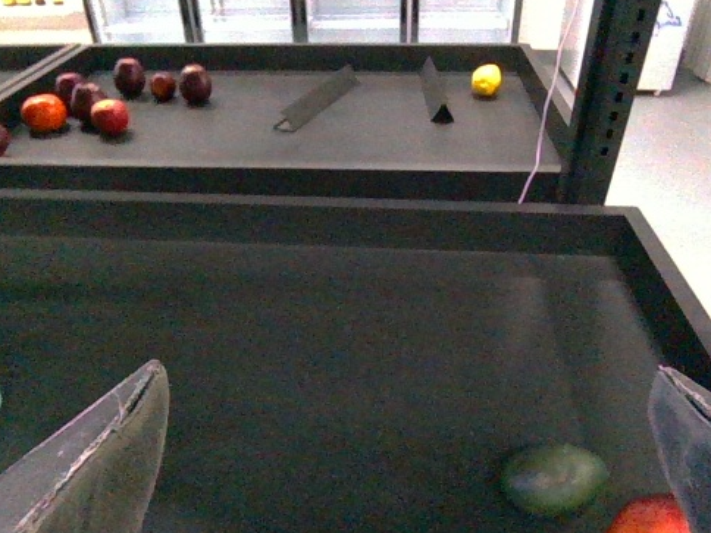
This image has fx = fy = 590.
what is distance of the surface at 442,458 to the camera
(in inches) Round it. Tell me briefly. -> 23 in, roughly.
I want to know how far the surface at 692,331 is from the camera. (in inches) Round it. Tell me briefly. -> Somewhere near 25 in.
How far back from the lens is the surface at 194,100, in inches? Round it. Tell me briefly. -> 55 in from the camera.
